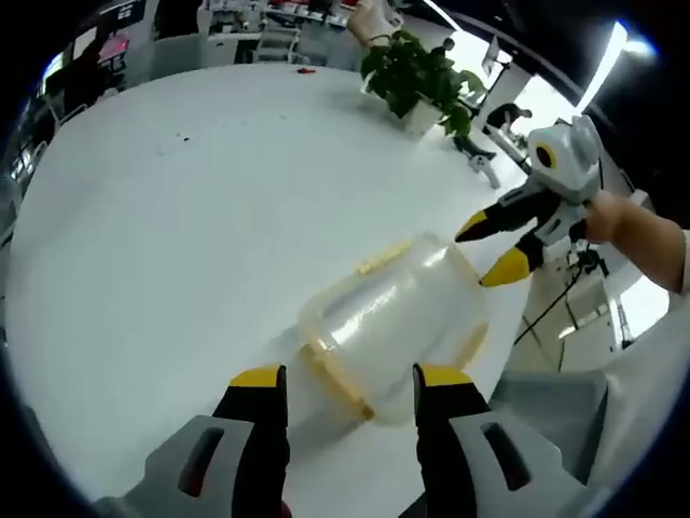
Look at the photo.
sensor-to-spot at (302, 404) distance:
0.166 m.
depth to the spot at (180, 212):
0.212 m.
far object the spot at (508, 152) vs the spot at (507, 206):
The spot at (508, 152).
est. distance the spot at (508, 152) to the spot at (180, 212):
4.130 m.
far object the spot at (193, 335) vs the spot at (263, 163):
The spot at (263, 163).
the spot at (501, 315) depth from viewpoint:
0.317 m.
